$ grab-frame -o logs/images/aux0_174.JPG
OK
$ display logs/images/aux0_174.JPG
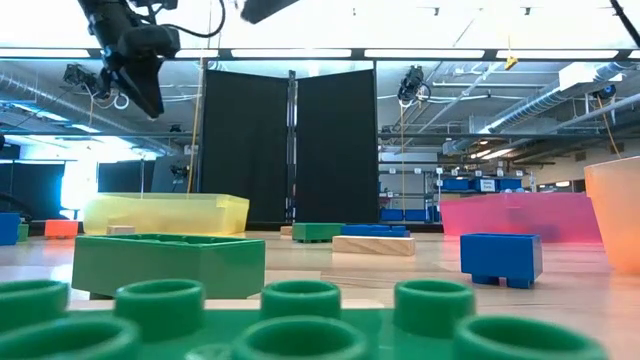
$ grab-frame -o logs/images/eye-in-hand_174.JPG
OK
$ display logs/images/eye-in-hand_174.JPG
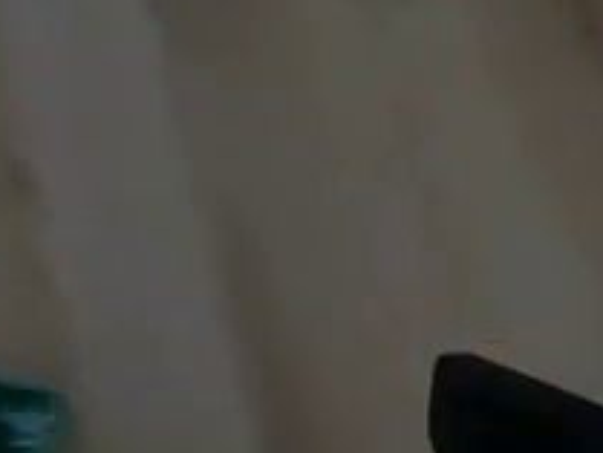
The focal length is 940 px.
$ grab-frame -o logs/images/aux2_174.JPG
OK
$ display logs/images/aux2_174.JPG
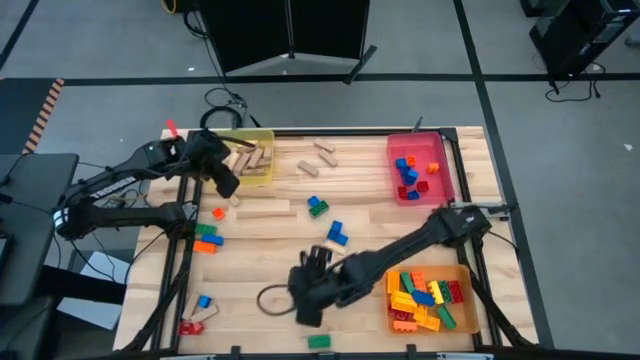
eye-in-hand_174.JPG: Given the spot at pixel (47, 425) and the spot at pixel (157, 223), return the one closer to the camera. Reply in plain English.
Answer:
Between the spot at pixel (157, 223) and the spot at pixel (47, 425), the nearer to the camera turns out to be the spot at pixel (47, 425).
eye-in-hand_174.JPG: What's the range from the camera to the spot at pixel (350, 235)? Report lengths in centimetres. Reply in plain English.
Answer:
The scene depth at the spot at pixel (350, 235) is 28.0 centimetres.
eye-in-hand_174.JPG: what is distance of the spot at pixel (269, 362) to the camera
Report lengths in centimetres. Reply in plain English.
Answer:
Relative to the camera, the spot at pixel (269, 362) sits at a depth of 26.7 centimetres.
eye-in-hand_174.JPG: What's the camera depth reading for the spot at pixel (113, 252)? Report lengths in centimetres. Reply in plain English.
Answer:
Looking through the camera, the spot at pixel (113, 252) is about 26.6 centimetres away.
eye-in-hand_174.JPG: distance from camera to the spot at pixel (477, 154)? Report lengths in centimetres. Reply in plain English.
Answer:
The picture puts the spot at pixel (477, 154) at a depth of 29.4 centimetres.
